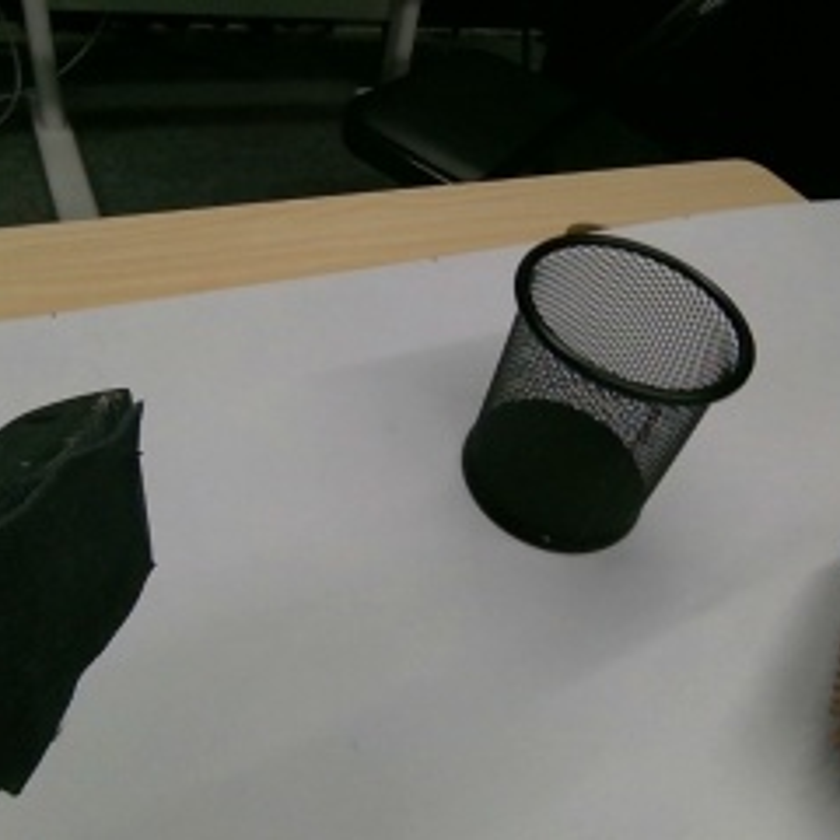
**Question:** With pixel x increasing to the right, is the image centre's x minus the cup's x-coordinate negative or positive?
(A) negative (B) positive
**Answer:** A

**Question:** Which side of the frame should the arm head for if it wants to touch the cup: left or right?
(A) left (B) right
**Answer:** B

